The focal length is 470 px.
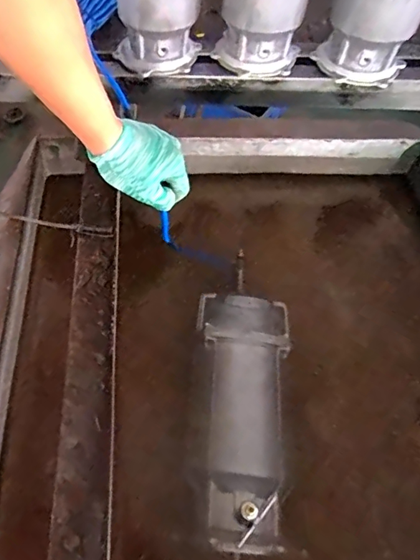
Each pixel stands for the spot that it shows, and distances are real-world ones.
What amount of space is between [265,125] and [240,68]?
0.114 m

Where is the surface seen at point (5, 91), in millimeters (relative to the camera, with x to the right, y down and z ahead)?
(-330, -305, 697)

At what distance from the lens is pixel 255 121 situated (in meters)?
0.691

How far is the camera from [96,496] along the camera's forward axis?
15.56 inches

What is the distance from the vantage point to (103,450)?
41.7 cm

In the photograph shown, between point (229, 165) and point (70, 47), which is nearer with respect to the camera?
point (70, 47)

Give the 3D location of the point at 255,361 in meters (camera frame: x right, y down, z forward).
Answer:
(0.052, 0.096, 0.582)

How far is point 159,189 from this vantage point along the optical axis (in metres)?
0.532

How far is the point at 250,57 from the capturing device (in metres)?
0.717

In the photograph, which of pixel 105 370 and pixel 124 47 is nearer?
pixel 105 370

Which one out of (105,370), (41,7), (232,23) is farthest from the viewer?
(232,23)

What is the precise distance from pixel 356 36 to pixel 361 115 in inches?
4.51

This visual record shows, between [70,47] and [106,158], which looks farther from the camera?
[106,158]

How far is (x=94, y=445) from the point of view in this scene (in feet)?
1.372

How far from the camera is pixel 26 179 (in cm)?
58.8

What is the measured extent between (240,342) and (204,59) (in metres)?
0.468

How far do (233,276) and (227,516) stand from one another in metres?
0.297

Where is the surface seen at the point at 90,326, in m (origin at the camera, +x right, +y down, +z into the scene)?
(-0.127, 0.047, 0.478)

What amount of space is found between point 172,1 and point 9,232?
15.19 inches

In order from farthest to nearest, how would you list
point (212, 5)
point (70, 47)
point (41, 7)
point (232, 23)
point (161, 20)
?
1. point (212, 5)
2. point (232, 23)
3. point (161, 20)
4. point (70, 47)
5. point (41, 7)

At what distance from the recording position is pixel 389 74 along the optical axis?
0.745 meters

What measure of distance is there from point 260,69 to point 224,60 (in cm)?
6.1

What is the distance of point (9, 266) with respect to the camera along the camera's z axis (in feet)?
1.644
